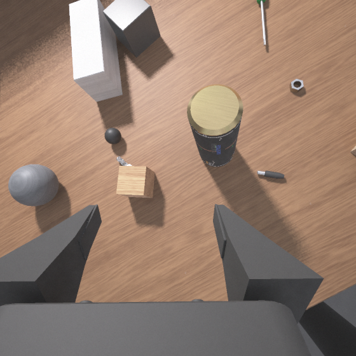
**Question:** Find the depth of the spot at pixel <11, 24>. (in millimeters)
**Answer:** 471 mm.

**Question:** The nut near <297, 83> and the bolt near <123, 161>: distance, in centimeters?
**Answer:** 29.3 cm.

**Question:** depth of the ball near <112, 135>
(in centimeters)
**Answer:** 34.4 cm.

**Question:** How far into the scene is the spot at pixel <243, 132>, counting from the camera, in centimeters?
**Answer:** 32.9 cm.

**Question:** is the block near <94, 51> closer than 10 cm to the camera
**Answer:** No.

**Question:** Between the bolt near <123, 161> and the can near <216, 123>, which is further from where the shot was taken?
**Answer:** The bolt.

